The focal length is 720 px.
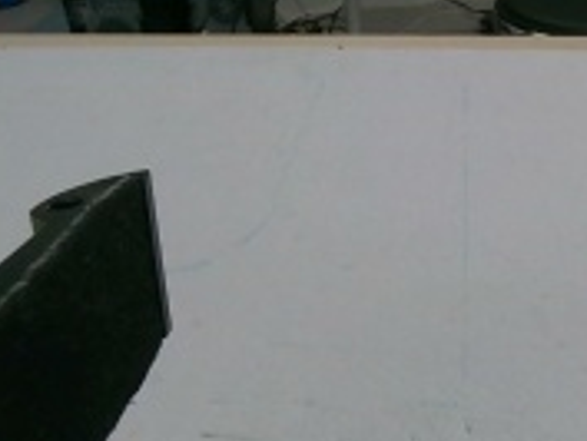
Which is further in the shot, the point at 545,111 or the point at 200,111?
the point at 200,111

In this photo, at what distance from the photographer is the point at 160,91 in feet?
1.24

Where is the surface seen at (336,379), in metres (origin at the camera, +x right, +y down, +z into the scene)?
(0.013, 0.043, 0.201)

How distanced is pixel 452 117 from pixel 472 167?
4.7cm

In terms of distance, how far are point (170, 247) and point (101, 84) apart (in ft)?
0.54

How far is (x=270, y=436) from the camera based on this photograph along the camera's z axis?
0.619 feet

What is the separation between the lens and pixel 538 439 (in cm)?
17.5

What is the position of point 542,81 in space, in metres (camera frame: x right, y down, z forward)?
(0.126, -0.070, 0.347)

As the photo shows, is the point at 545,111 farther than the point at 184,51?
No

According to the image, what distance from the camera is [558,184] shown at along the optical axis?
26.9cm

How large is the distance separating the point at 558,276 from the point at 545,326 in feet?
0.08

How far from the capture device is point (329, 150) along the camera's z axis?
0.31 m

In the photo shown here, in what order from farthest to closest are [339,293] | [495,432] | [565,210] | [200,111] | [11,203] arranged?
[200,111]
[11,203]
[565,210]
[339,293]
[495,432]

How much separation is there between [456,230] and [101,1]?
1.48m

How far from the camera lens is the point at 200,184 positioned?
11.64 inches

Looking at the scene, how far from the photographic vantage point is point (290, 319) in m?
0.22

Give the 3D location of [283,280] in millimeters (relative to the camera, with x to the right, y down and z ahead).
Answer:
(-2, 19, 239)

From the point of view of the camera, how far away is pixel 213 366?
0.21 metres

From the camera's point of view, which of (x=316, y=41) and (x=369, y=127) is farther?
(x=316, y=41)

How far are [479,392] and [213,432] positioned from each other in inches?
2.73

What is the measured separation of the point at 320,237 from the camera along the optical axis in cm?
25.8

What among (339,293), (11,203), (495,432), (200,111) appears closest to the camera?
(495,432)

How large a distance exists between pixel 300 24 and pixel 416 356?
2.19 m
